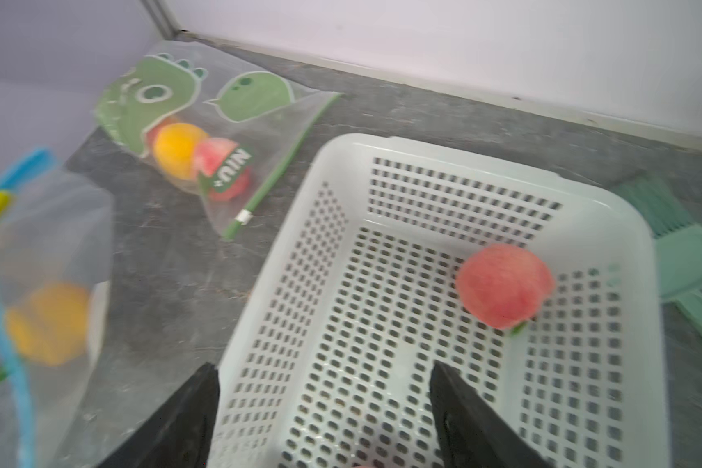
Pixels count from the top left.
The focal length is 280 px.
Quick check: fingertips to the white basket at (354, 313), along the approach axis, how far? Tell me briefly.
About 169 mm along the axis.

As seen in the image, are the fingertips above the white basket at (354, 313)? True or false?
False.

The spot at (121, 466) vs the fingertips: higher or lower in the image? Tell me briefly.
In the image, the spot at (121, 466) appears lower than the fingertips.

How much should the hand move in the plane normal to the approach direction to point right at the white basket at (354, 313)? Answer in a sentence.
The gripper should go 33 mm to the right and 128 mm down.

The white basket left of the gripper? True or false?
false

